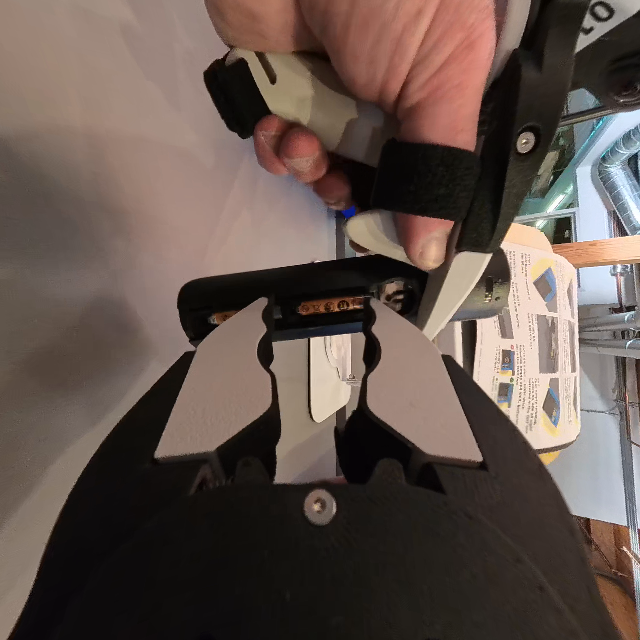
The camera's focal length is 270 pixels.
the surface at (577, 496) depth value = 3.51 metres
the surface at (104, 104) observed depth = 0.15 metres
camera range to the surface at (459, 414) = 0.07 metres
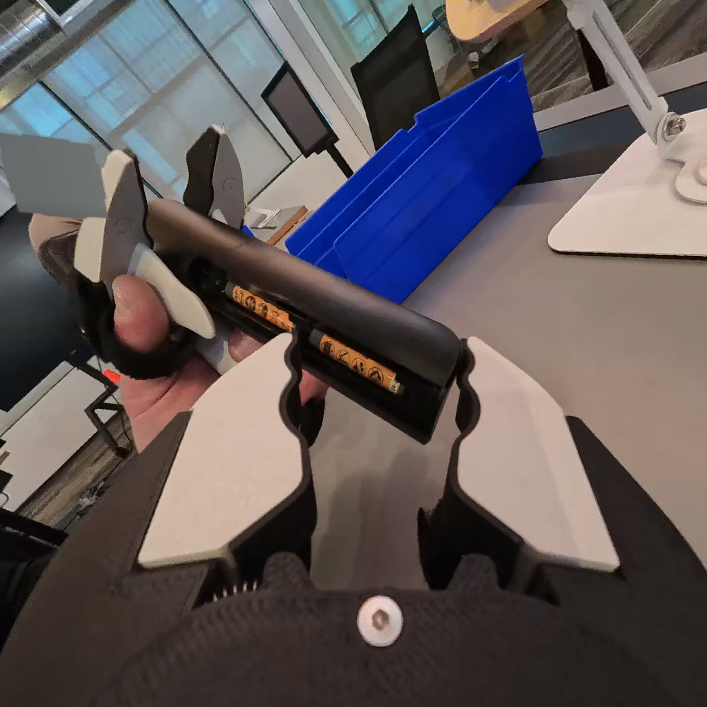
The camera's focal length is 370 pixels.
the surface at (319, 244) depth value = 0.55 metres
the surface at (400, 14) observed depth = 4.83 metres
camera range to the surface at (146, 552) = 0.06 metres
